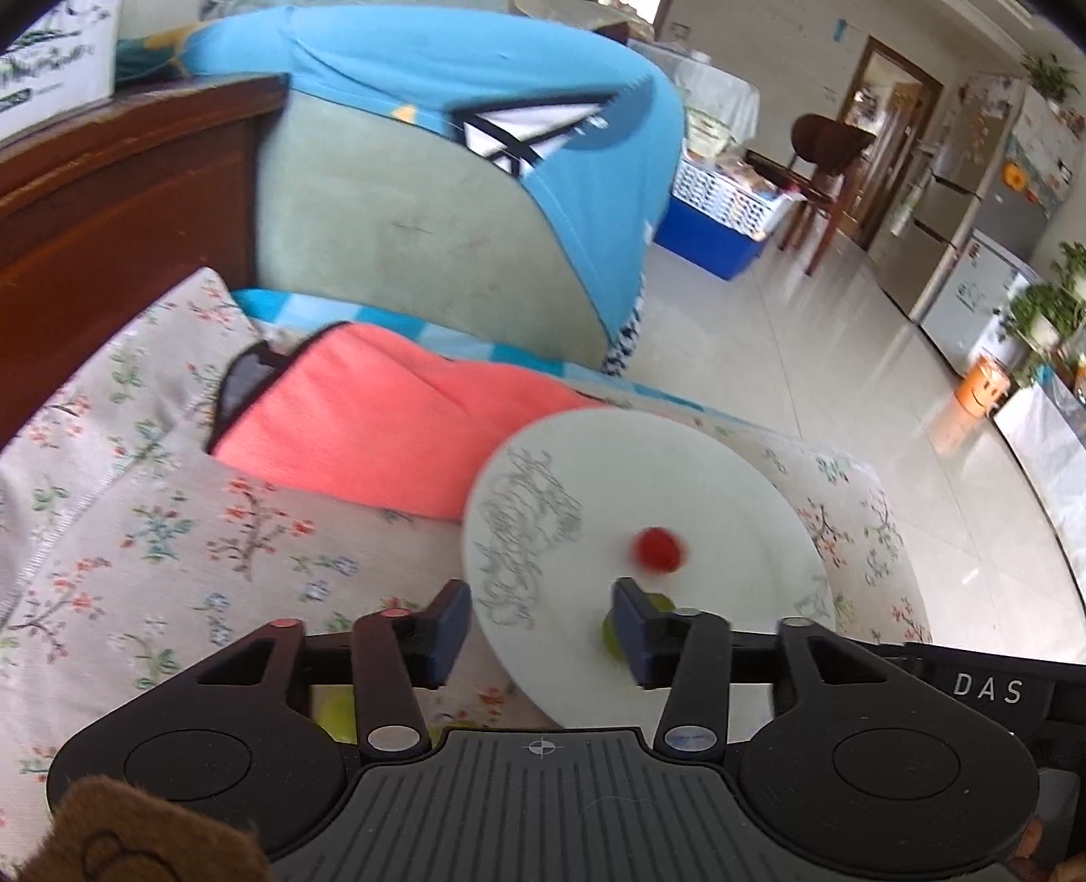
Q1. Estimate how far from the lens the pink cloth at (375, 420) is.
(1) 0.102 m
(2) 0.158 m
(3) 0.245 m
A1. (3) 0.245 m

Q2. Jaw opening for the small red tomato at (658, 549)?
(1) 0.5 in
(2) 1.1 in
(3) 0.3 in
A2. (2) 1.1 in

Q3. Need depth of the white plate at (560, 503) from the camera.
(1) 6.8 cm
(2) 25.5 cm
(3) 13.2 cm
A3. (2) 25.5 cm

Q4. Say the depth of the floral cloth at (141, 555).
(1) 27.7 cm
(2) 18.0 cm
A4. (2) 18.0 cm

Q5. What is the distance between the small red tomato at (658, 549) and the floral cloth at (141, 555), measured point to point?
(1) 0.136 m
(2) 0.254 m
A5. (2) 0.254 m

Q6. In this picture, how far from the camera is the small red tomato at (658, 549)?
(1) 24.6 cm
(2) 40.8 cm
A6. (1) 24.6 cm

